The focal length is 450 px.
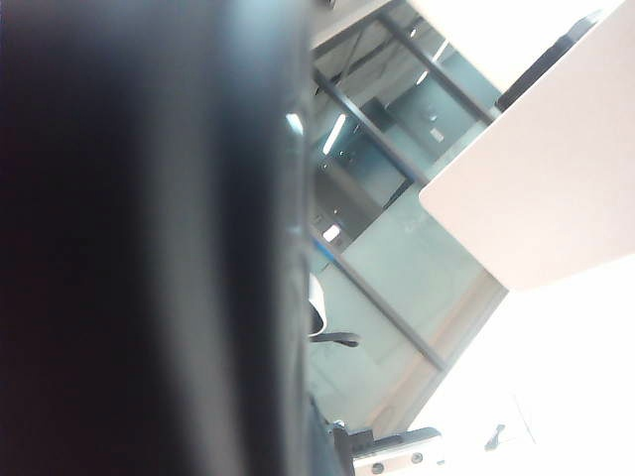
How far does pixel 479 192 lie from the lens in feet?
2.897

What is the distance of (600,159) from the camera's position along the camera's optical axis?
680mm

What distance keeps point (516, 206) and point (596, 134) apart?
216 millimetres

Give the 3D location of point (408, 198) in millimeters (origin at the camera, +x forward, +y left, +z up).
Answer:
(2791, -527, 234)

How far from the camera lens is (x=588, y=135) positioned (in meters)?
0.667

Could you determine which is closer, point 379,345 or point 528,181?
point 528,181

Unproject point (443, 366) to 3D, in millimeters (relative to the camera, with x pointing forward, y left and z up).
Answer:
(2406, -637, -691)

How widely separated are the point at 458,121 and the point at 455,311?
4.188ft

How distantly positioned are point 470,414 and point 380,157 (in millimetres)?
2295

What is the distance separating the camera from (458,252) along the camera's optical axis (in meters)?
2.688

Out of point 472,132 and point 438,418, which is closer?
point 438,418

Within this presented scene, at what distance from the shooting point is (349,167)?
2.923m

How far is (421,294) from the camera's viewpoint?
2572mm

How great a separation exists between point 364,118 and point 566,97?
7.773 ft

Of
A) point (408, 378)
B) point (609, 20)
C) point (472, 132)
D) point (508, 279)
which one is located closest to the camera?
point (609, 20)

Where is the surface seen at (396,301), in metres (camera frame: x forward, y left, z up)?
(2.542, -0.412, -0.369)

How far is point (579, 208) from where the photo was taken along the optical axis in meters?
0.766

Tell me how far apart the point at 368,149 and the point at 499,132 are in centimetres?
224.0

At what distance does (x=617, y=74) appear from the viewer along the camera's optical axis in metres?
0.586

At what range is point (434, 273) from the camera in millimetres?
2628

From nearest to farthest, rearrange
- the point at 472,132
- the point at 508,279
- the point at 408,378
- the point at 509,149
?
the point at 509,149 < the point at 508,279 < the point at 408,378 < the point at 472,132

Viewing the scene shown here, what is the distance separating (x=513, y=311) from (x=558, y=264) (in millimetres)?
171

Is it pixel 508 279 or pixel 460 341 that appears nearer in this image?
pixel 508 279
